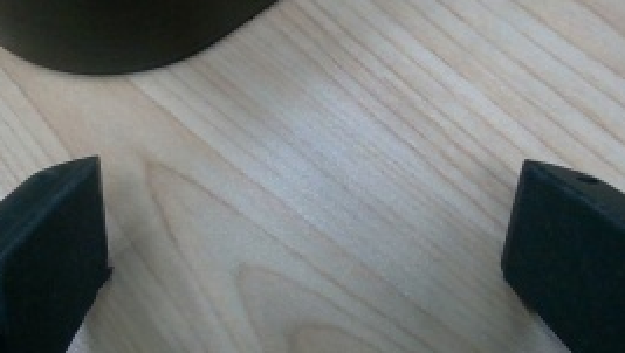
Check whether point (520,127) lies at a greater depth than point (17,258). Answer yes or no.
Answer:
yes
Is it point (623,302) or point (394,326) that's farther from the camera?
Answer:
point (394,326)
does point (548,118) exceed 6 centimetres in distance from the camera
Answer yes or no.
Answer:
yes
